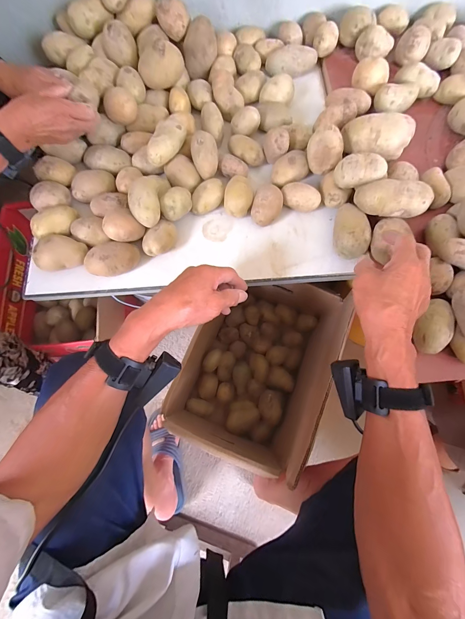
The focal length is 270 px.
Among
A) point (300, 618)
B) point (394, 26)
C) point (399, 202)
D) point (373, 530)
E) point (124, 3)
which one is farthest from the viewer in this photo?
point (394, 26)

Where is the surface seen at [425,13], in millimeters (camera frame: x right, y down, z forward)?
(411, -632, 582)

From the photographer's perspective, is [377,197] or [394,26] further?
[394,26]

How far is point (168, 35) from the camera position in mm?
535

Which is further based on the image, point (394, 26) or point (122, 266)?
point (394, 26)

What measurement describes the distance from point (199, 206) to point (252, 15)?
46.0 centimetres

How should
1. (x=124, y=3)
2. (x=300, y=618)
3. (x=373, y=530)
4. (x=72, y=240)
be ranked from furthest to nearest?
(x=124, y=3)
(x=72, y=240)
(x=300, y=618)
(x=373, y=530)

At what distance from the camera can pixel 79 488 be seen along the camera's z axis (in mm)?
317

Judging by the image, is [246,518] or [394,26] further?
[246,518]

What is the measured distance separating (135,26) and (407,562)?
90.3cm

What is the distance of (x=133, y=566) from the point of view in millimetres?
344

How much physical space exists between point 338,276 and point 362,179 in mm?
158

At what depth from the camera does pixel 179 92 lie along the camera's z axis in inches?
20.45

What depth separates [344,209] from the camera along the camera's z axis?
0.461m

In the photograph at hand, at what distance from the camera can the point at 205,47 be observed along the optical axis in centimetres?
53.7

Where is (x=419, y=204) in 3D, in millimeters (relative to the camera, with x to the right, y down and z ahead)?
(286, -162, 419)

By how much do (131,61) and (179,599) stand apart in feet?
2.928

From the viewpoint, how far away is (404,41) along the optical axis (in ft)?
1.798

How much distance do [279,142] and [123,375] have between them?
1.508 ft

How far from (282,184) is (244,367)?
0.473 metres

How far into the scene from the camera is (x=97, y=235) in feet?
1.517

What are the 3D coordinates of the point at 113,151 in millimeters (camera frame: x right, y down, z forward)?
(-221, -293, 505)

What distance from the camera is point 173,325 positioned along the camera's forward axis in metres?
0.315
